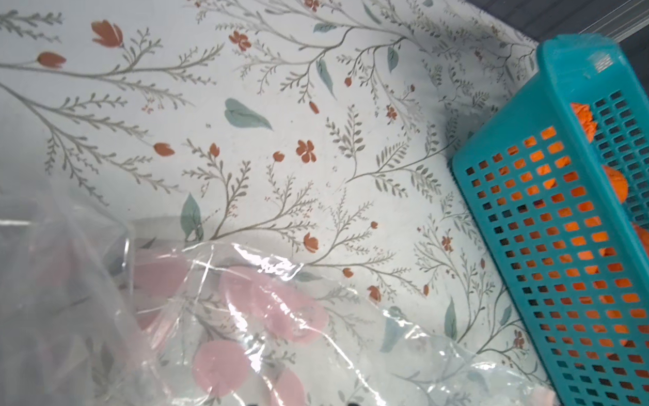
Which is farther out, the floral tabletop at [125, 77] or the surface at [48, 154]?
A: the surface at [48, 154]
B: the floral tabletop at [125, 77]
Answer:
B
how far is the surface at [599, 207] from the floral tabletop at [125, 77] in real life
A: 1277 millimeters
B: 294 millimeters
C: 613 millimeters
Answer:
B
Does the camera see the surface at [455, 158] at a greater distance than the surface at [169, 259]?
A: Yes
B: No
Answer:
A
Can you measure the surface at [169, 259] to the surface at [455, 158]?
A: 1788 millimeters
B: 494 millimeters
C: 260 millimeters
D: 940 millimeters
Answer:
C
